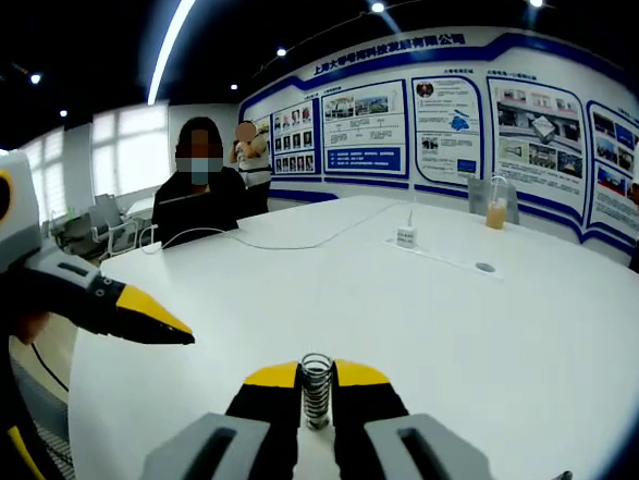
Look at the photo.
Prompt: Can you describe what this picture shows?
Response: A gripper with yellow and black fingers holds a small item over a big white table, with two people and a wall of blue-and-white display boards in the background.

Prompt: Can you measure the point at [426, 242] to the small coiled metal spring at [315, 398]? Tell me briefly.
Response: Around 45.2 cm, point to point.

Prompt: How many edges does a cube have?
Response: Twelve edges

Prompt: depth check: the point at [348, 121] beyond the point at [197, 302]? Return a boolean.
Response: true

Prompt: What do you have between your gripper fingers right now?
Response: A small coiled metal spring is between my yellow-tipped gripper fingers.

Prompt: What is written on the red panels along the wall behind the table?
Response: The panels are white and blue, not red.

Prompt: Can you tell me whether the small coiled metal spring at [315, 398] or the white tabletop at [488, 344] is closer to the camera? Answer in a sentence.
Response: The small coiled metal spring is in front.

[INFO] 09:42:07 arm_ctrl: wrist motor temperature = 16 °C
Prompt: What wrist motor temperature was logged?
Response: The logged wrist motor temperature was 16 °C.

